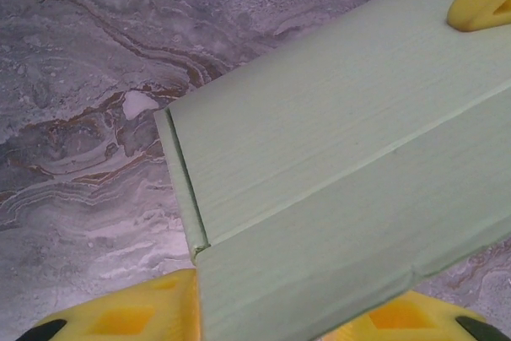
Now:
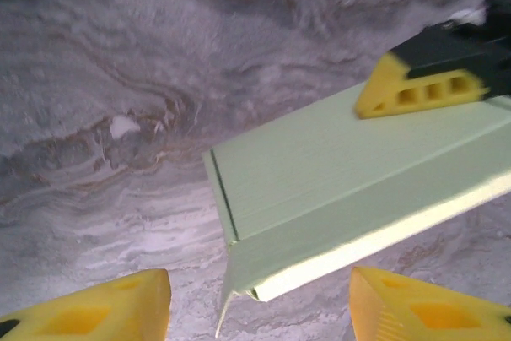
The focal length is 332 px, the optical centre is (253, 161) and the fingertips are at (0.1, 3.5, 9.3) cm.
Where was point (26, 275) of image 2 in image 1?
[29, 287]
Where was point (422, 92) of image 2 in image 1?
out of view
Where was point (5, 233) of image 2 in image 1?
[2, 237]
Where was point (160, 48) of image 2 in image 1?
[179, 8]
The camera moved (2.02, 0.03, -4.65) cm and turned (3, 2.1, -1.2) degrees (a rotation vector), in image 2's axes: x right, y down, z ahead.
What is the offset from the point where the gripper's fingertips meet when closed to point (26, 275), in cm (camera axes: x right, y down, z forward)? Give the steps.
In image 1: (29, 287)
Lens distortion: small
Without the rotation = (29, 287) rotated by (-3, -2.1, 1.2) degrees = (3, 306)
Disparity in y = 306 - 275 = 31 px
Pixels from centre = 306 - 161 = 145 px
Depth = (focal length * move down - pixels from centre * move ahead) / disparity = (332 * 0.03 - 145 * (-4.65)) / 31 = (9.96 - (-674.25)) / 31 = 684.21 / 31 = 22.1 cm
Right of the camera ≈ -15.4 cm
Down from the camera ≈ 7.7 cm
From the fingertips = (right, down, depth) - fingertips = (-15.4, 7.7, 22.1) - (0.1, 3.5, 9.3) = (-15.5, 4.2, 12.8) cm
Would closing now pinch that exact spot? no
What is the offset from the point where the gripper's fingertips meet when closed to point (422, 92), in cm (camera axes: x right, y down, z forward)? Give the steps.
In image 1: out of view, so can't triangulate
Depth ≈ 17.0 cm
Right of the camera = (x - centre x) * depth / focal length = (422 - 253) * 17.0 / 332 = 8.7 cm
Down from the camera = (y - centre y) * depth / focal length = (92 - 161) * 17.0 / 332 = -3.5 cm
From the fingertips = (right, down, depth) - fingertips = (8.7, -3.5, 17.0) - (0.1, 3.5, 9.3) = (8.6, -7.0, 7.7) cm
Would closing now pinch that exact spot? no
